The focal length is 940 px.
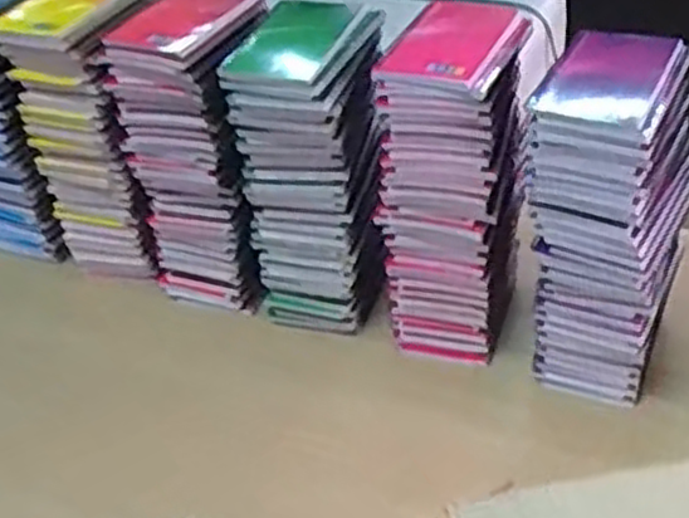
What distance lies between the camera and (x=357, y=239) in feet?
2.949

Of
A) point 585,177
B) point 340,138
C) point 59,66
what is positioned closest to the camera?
point 585,177

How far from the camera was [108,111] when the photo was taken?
90.8 cm

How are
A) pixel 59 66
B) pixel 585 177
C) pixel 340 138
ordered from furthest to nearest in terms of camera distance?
pixel 59 66, pixel 340 138, pixel 585 177

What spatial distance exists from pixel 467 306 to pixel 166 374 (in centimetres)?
31.9

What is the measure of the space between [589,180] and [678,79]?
120mm

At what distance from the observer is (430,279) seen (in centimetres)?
87.9

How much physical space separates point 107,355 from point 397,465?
325mm

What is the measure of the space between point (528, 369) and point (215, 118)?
1.231ft

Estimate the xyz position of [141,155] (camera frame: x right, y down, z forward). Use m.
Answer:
(-0.195, -0.100, 0.917)

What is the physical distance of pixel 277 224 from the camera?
35.67 inches

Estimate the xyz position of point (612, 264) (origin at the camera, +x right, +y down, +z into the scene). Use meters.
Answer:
(0.219, 0.005, 0.758)

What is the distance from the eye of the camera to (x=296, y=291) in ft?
3.126

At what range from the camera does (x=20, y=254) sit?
1.105 m

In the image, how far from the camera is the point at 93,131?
0.931 meters

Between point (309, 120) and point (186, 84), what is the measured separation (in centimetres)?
12.0

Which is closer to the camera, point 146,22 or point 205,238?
point 146,22

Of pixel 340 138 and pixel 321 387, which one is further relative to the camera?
pixel 321 387

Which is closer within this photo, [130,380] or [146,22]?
[146,22]

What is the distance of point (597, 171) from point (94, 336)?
0.567 meters

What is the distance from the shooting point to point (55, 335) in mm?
1018

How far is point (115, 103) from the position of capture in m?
0.894

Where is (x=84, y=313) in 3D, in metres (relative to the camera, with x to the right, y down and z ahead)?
(-0.273, 0.057, 1.025)
